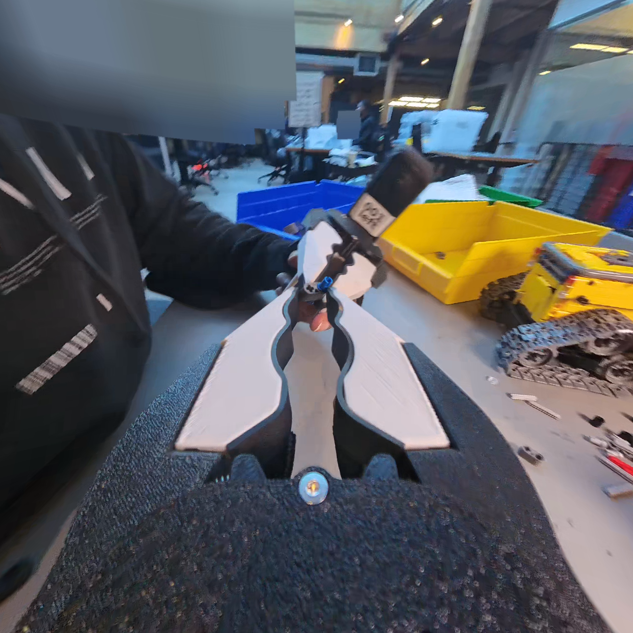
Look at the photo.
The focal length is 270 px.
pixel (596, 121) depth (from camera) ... 145 inches
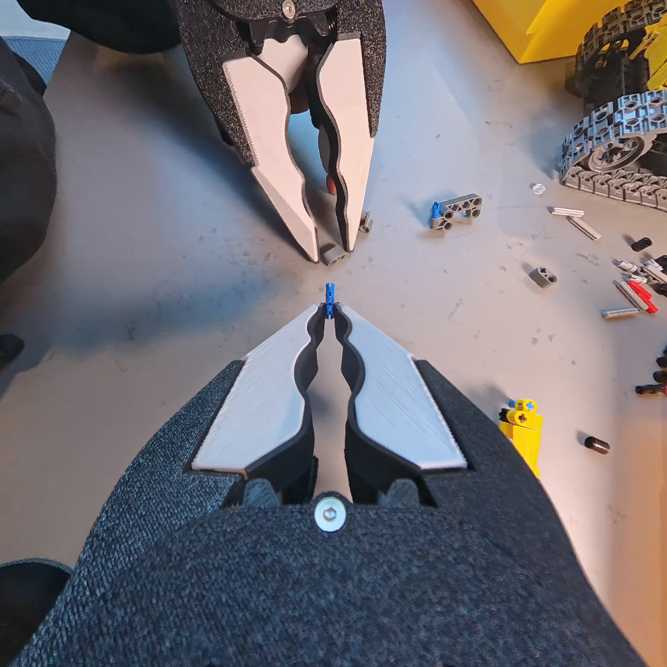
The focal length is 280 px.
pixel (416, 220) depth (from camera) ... 8 inches
